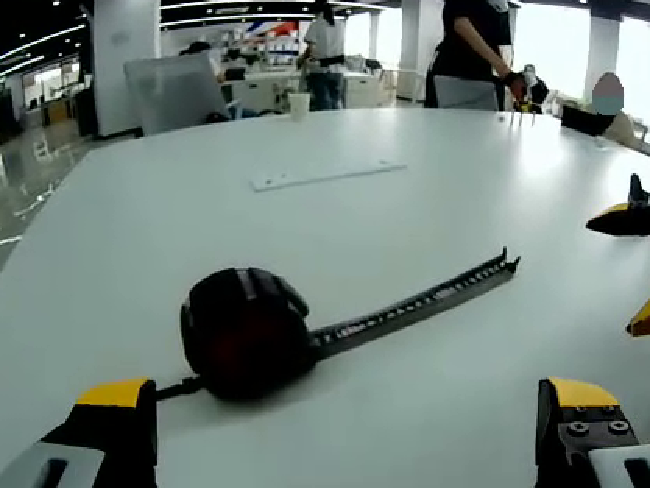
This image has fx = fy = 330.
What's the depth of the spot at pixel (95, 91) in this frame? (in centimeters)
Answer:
about 342.2cm
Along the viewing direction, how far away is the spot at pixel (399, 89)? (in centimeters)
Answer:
about 570.6cm
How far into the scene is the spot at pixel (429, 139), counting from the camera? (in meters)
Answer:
about 0.854m
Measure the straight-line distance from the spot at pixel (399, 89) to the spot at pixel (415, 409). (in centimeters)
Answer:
about 644.4cm
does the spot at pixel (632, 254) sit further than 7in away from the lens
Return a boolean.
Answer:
true
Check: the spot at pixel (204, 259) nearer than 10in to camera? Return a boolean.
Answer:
false
